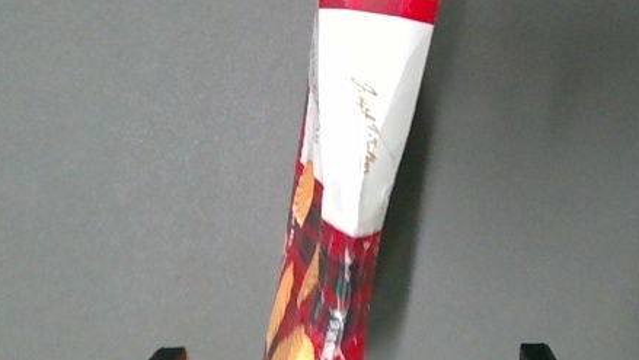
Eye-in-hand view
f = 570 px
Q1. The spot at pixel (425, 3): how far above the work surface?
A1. 0.102m.

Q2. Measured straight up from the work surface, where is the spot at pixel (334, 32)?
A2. 0.106m.

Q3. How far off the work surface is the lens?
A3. 0.291m.

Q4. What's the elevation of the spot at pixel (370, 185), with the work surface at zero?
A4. 0.112m.

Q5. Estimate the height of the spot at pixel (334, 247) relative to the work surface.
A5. 0.108m.

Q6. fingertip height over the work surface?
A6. 0.143m.

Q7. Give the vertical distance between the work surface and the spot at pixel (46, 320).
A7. 0.000m.

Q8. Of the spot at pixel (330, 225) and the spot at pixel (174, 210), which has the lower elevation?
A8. The spot at pixel (174, 210).

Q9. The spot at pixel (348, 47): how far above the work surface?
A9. 0.108m.

